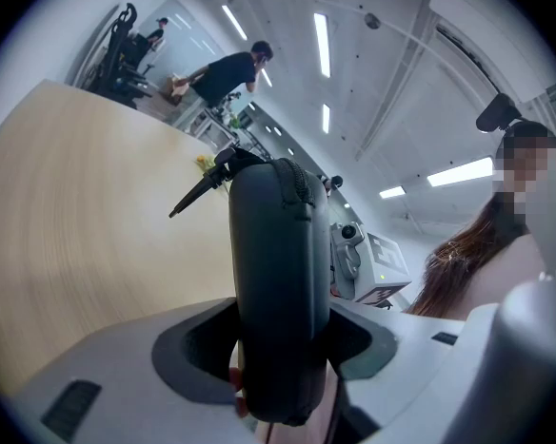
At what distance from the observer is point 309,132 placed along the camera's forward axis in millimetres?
4451

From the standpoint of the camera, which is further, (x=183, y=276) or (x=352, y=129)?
(x=352, y=129)

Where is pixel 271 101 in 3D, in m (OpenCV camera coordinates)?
(-0.197, -4.486, 4.472)

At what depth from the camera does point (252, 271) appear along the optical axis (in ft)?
0.240

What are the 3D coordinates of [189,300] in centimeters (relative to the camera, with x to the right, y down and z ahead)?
(-17.3, 15.5, 23.3)

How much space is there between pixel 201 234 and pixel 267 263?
373 millimetres

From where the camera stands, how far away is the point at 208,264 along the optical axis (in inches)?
13.10

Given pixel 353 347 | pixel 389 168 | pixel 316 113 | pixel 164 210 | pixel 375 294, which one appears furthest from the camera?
pixel 316 113

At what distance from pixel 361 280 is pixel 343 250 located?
0.040 meters

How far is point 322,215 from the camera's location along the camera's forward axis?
0.246 feet

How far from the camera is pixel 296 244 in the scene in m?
0.070

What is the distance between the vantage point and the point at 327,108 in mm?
2878

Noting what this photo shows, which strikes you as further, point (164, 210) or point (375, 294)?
point (164, 210)

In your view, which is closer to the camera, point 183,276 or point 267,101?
point 183,276

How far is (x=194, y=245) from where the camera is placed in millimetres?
333

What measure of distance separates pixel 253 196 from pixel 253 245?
2.6cm

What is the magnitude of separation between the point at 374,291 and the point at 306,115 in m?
5.601

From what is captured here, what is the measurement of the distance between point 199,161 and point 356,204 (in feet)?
16.227

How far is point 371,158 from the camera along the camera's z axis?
11.530ft

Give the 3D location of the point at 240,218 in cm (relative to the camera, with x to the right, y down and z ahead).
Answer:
(-2.0, -0.2, 7.7)

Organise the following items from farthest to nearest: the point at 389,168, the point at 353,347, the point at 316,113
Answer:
the point at 316,113
the point at 389,168
the point at 353,347

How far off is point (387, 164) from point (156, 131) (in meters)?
4.402

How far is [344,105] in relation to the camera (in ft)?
9.699
